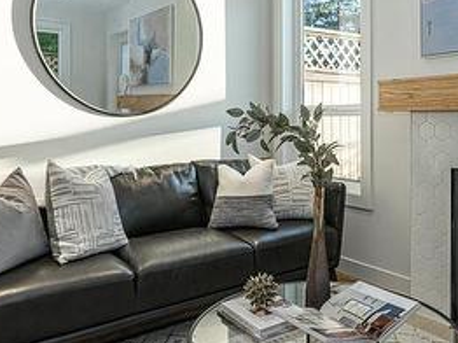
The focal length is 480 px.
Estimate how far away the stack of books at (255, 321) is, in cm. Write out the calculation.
Opposite edges: (221, 302), (280, 336)
Actual size ≈ 24.0 cm
Apparent size = √((280 - 221)² + (336 - 302)²) = 68 px
Depth = focal length · actual size / apparent size = 480 · 24.0 / 68 = 169.4 cm
